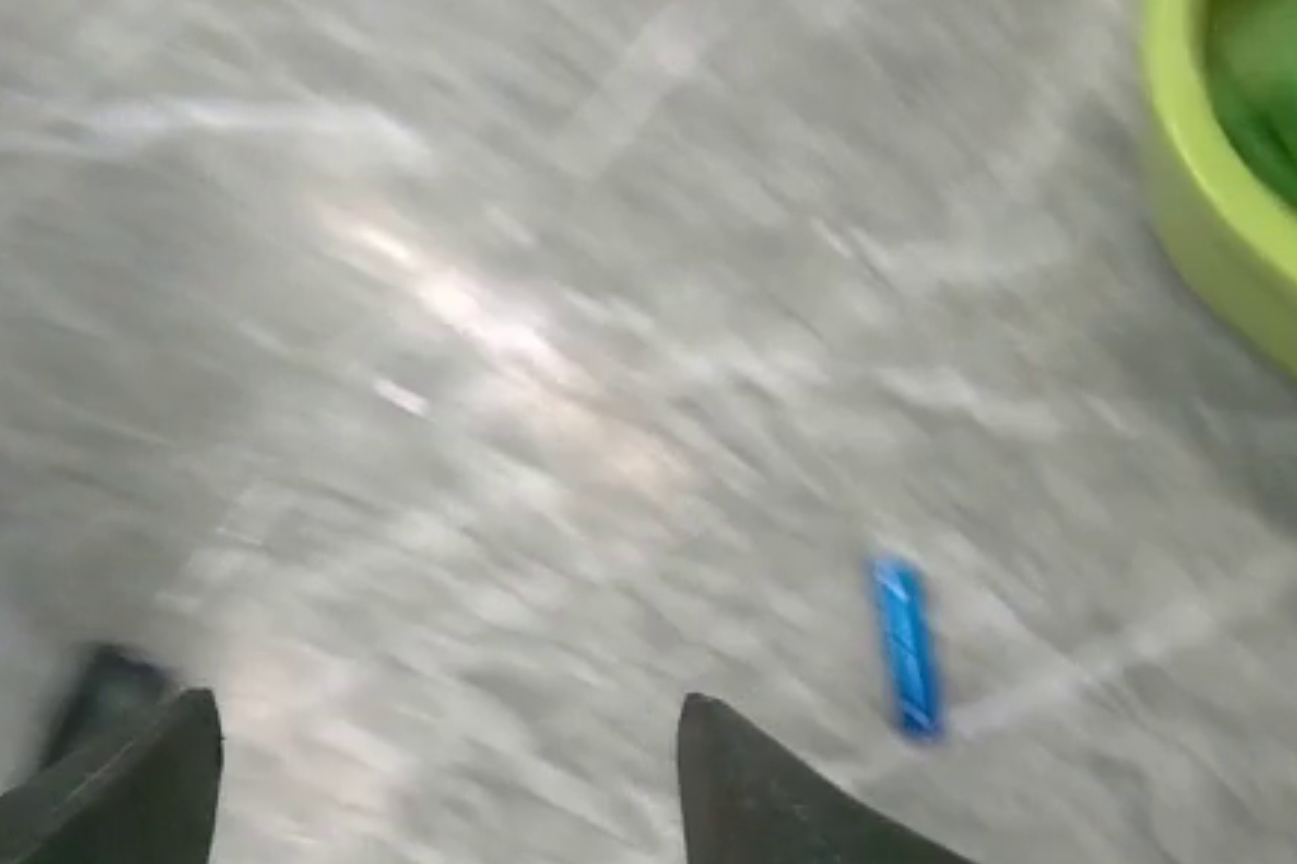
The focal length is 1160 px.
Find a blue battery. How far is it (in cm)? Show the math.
Location: (897, 582)
Opposite edges: (893, 558), (925, 738)
Size in the image = sqrt((925 - 893)^2 + (738 - 558)^2) = 183 px
Real size: about 4.5 cm
Depth = focal length * real size / size in the image = 1160 * 4.5 / 183 = 28.5 cm
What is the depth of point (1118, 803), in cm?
27.5
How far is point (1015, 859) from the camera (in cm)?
27.8
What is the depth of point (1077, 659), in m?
0.280
